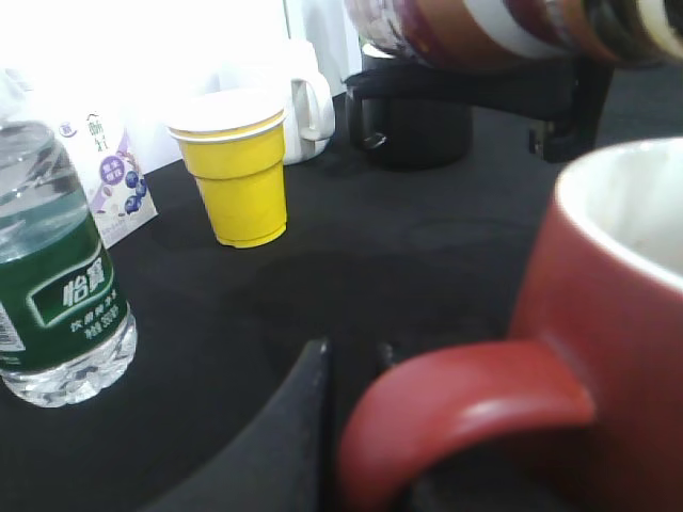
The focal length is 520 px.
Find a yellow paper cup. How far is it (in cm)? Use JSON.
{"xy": [228, 132], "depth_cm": 28.9}
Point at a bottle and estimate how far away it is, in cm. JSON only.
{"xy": [67, 322], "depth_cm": 21.2}
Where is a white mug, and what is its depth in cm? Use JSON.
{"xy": [285, 69], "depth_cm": 41.5}
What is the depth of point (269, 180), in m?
0.319
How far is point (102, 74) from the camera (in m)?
0.416
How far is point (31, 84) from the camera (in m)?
0.304
